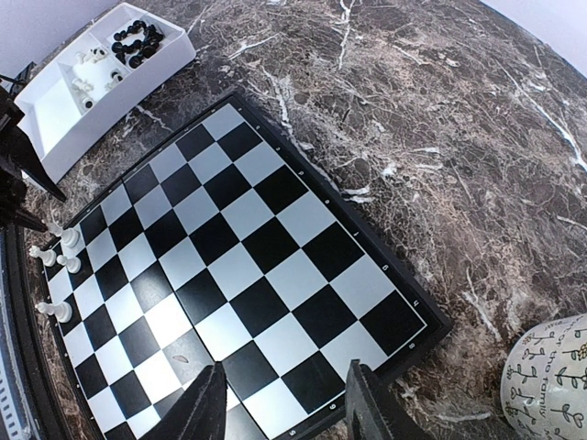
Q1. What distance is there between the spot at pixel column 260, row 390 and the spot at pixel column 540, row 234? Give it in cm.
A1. That's roughly 24.7 centimeters.

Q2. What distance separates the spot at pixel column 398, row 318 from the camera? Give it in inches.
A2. Looks like 7.4 inches.

